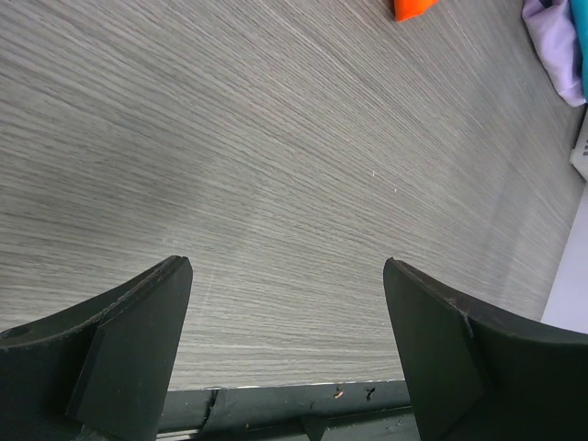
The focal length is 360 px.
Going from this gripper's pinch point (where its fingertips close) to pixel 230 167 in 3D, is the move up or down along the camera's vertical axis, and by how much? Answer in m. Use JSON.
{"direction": "up", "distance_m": 0.049}

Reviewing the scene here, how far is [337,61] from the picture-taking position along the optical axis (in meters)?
0.23

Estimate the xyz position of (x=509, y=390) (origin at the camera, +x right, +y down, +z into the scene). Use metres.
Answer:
(0.039, 0.031, 0.065)

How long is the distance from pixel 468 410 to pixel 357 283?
21.7 cm

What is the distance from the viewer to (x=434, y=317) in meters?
0.10

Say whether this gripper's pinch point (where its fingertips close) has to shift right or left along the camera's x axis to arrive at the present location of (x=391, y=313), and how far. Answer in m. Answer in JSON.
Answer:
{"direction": "right", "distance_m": 0.040}

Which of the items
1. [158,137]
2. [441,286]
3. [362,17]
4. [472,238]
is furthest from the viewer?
[472,238]

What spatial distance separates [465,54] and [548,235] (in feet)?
1.42

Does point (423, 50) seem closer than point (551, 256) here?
Yes

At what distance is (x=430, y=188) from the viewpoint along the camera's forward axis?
0.34m

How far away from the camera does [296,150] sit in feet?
0.75

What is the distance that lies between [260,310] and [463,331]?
0.17m

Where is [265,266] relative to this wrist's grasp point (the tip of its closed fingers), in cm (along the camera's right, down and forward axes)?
(-1.5, 1.0, 8.2)

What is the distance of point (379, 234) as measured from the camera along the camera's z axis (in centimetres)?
30.2

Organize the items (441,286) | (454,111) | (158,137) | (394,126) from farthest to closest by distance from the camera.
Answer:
(454,111) > (394,126) > (158,137) > (441,286)

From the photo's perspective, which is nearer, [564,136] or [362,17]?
[362,17]

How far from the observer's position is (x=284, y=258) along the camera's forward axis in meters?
0.24

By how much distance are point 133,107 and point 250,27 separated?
0.08m

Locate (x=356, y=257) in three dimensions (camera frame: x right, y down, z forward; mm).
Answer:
(50, 28, 289)

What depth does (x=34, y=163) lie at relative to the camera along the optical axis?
0.14 metres

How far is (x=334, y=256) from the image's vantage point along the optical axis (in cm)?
27.2

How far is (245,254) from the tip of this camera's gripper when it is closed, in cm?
7.5

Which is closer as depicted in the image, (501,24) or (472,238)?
(501,24)

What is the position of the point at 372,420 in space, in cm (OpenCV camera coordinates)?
(7.8, 20.0, 36.2)

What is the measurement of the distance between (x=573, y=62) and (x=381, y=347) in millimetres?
434

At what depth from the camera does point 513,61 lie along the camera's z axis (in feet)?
1.29

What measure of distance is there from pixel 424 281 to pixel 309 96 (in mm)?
153
